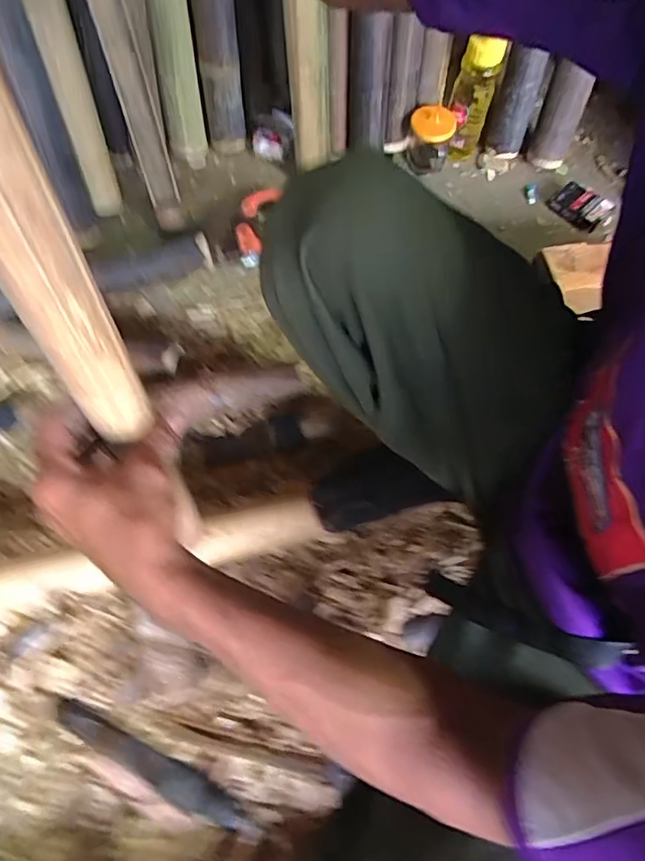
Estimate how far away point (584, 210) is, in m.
0.946
